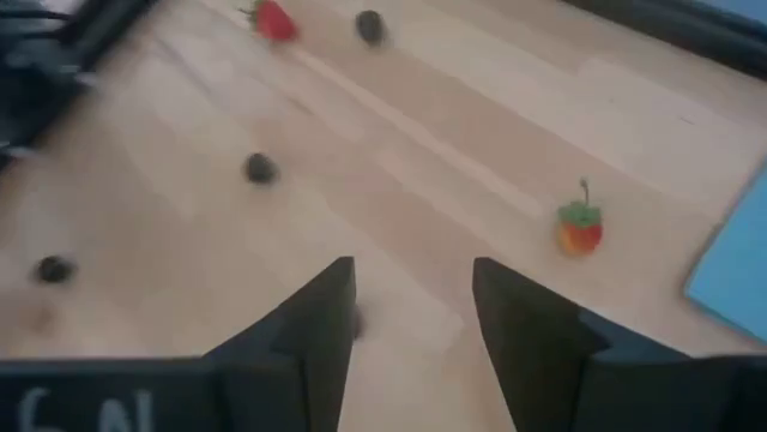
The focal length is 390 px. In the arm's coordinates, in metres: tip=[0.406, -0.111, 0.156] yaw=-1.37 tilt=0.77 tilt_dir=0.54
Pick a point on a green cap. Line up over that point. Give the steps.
Green cap: at (580, 231)
Spot straight below the gripper: (474, 327)
Gap right in the picture ~ 0.068 m
Gap up in the picture ~ 0.052 m
Picture right, in the arm's axes = (cos(yaw), sin(yaw)) = (cos(-1.37), sin(-1.37)) = (0.199, -0.980)
Picture up, in the arm's axes = (-sin(yaw), cos(yaw)) = (0.980, 0.199)
Move = gap right * picture right + gap up * picture up = 0.068 * (0.199, -0.980) + 0.052 * (0.980, 0.199) = (0.064, -0.056) m
Goal = tip + move = (0.406, -0.111) + (0.064, -0.056) = (0.470, -0.167) m
Length of the move = sqrt(0.064**2 + (-0.056)**2) = 0.085 m
Already lined up (within 0.02 m)? 0.085 >= 0.02, so no
